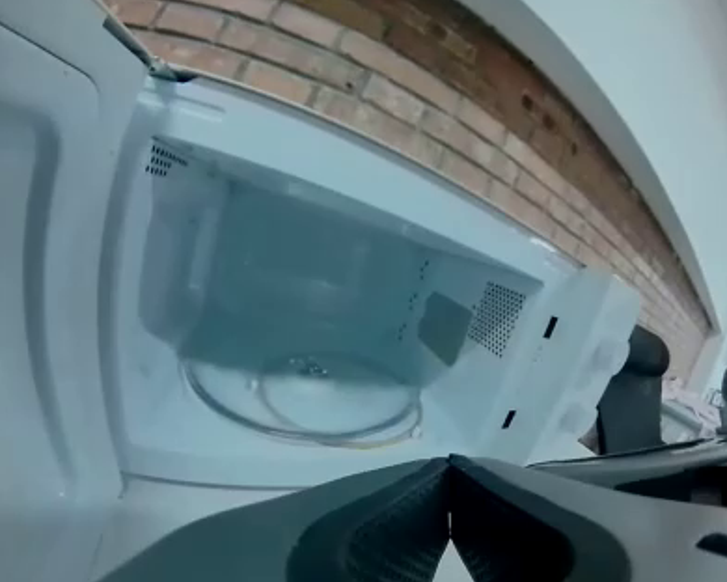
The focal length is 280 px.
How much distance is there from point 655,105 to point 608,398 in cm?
88.4

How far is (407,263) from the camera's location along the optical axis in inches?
17.52

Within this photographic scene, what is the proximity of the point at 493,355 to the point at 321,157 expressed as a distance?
22.5cm

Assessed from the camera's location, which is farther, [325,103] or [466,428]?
[325,103]

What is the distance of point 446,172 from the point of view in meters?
0.498

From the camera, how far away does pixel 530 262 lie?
190 mm

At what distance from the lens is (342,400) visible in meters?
0.300

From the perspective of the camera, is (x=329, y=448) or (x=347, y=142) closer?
(x=347, y=142)

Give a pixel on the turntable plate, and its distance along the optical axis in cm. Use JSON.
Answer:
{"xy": [302, 396], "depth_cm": 28.6}

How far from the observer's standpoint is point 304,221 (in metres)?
0.396

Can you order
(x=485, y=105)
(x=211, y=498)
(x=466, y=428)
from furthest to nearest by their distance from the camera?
(x=485, y=105), (x=466, y=428), (x=211, y=498)

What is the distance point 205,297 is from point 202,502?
245mm

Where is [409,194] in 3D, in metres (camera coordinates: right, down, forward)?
(0.024, -0.053, 0.152)

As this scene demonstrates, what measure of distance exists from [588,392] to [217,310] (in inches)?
17.73

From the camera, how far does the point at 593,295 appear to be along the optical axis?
0.640 feet

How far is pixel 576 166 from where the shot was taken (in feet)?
1.860

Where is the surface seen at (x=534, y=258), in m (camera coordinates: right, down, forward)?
(0.128, -0.028, 0.189)

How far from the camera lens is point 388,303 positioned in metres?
0.454
